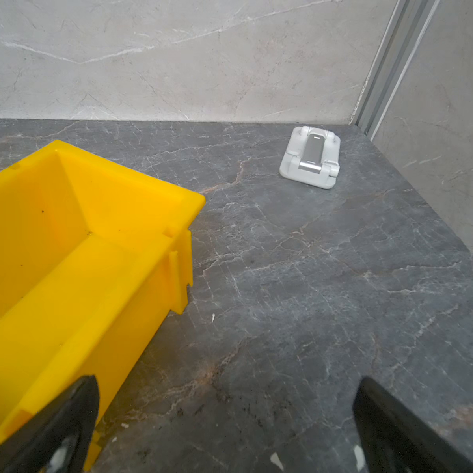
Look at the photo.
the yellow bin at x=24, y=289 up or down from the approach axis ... down
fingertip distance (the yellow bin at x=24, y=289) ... 18.2 centimetres
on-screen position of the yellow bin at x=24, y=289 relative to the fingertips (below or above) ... above
